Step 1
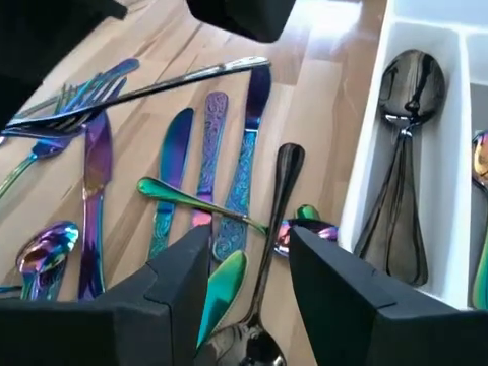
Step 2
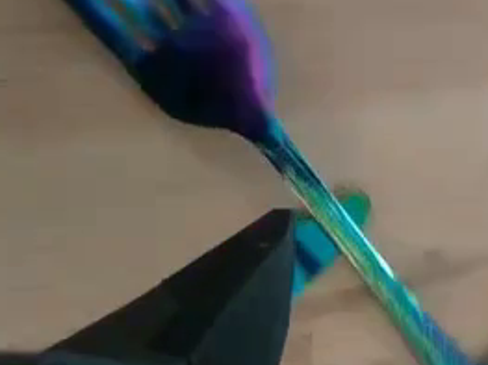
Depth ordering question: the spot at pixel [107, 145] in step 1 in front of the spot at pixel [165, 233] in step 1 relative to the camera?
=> no
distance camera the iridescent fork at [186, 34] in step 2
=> 10.8 cm
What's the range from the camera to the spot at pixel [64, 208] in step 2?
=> 11.5 cm
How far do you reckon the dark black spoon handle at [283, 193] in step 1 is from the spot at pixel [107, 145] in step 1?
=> 14.2 cm
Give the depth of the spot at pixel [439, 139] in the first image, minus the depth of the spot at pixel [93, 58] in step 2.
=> 13.6 cm
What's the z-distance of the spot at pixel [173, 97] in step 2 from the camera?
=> 11.2 cm
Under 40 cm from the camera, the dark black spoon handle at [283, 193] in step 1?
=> yes
